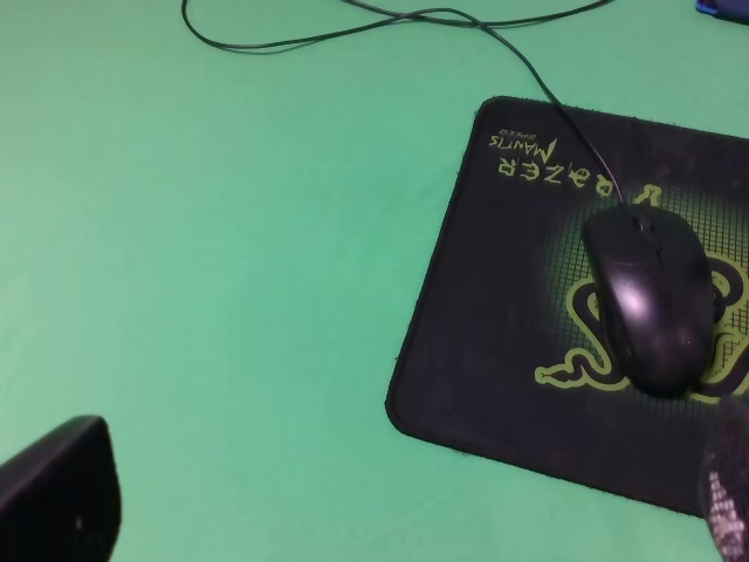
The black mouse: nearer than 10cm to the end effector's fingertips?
No.
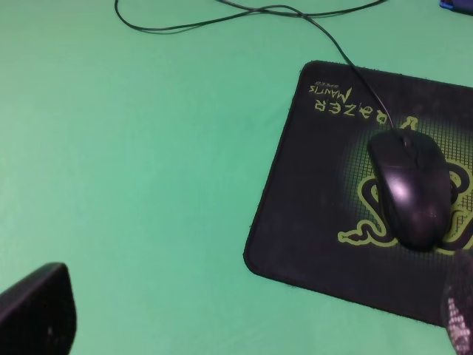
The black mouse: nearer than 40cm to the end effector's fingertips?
Yes.
